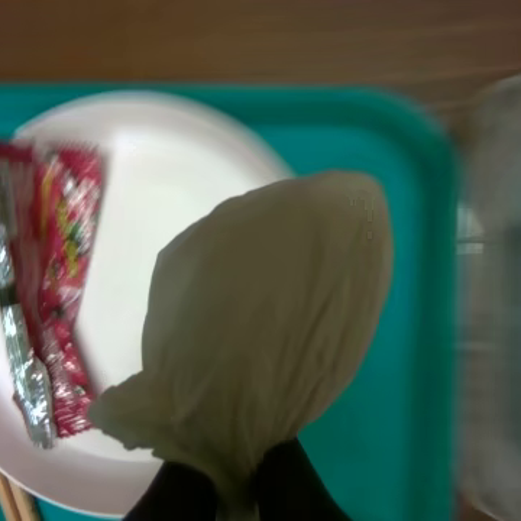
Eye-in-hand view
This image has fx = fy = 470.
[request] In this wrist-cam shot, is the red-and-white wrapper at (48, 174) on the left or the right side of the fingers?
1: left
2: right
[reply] 1: left
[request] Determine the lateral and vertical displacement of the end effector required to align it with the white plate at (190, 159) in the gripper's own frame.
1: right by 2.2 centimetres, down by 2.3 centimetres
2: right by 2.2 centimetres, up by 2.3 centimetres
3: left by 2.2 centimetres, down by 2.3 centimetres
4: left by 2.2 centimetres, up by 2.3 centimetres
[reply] 4: left by 2.2 centimetres, up by 2.3 centimetres
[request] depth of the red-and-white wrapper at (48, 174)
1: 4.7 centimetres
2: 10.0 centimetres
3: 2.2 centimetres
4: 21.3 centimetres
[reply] 4: 21.3 centimetres
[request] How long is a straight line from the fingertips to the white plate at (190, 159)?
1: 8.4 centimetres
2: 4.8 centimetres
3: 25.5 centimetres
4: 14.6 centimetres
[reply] 4: 14.6 centimetres
